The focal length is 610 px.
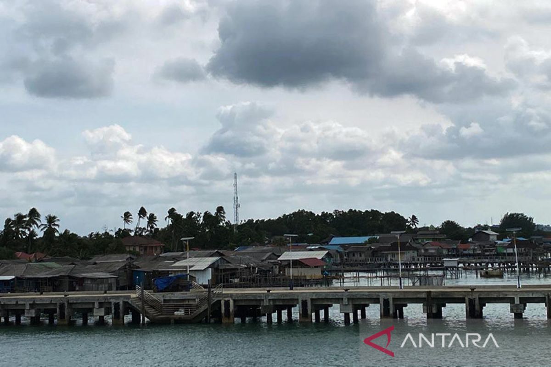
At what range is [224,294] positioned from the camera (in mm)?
59500

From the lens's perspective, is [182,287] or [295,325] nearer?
[295,325]

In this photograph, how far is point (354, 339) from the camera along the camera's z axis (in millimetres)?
49219

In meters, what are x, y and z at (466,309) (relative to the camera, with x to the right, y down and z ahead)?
(16.78, 11.13, 53.94)

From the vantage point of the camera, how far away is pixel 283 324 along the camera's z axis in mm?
59031

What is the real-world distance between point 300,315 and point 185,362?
1684 cm

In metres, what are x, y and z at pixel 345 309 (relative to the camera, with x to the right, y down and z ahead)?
(6.35, 11.47, 55.59)

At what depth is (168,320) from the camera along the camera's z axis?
5928 centimetres

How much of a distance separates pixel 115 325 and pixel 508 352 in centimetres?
3701

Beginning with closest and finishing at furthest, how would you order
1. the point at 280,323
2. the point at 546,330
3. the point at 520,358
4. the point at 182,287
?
the point at 520,358, the point at 546,330, the point at 280,323, the point at 182,287

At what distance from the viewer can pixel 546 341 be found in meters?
45.3

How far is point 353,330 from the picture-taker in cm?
5334

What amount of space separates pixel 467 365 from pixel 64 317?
4059cm

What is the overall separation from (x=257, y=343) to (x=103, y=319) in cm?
2098

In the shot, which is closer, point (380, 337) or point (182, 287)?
point (380, 337)

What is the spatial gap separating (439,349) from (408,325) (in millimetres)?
9323

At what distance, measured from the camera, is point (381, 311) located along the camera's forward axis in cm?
5484

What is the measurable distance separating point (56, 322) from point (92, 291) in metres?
11.9

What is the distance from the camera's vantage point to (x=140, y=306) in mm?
60344

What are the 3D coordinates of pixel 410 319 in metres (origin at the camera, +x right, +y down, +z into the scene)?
(12.85, 12.90, 58.28)

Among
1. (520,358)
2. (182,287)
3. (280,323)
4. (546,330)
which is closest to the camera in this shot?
(520,358)

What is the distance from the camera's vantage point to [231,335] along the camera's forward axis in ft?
175

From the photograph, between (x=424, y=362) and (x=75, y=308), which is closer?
(x=424, y=362)
